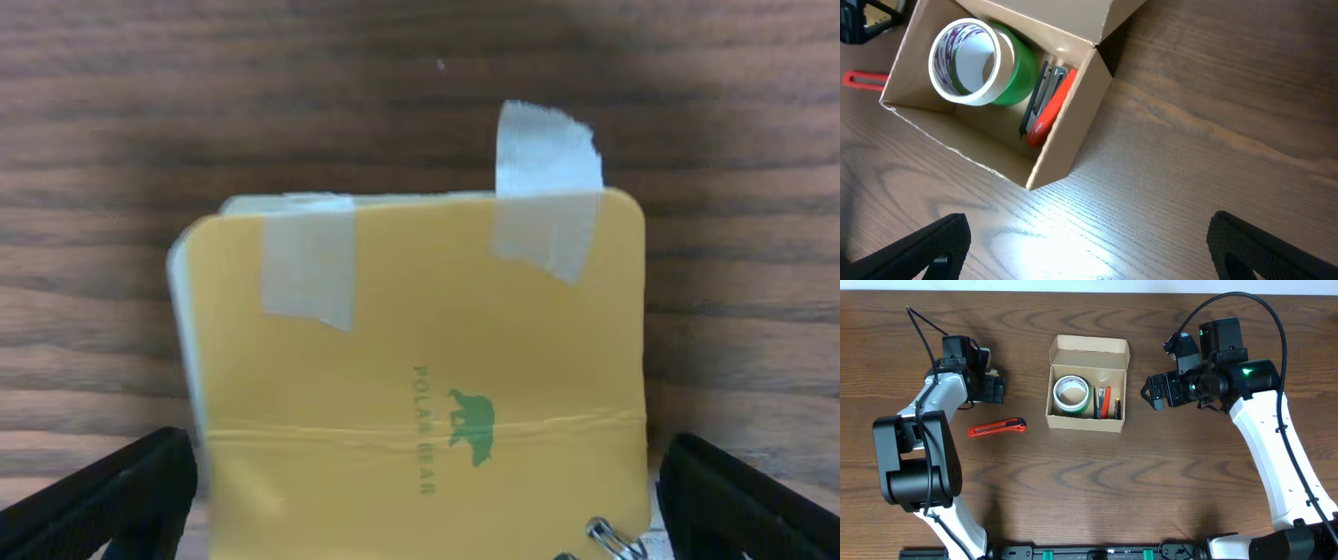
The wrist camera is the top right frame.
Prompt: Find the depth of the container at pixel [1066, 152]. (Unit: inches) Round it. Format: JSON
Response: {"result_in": 10}

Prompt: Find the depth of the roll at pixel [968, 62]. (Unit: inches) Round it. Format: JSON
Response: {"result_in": 12}

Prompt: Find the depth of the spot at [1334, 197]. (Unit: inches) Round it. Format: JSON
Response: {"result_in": 10}

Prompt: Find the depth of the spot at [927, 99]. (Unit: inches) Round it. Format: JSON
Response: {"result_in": 12}

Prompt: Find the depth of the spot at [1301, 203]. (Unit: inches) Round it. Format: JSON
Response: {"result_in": 10}

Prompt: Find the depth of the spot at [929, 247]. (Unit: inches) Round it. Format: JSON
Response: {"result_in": 3}

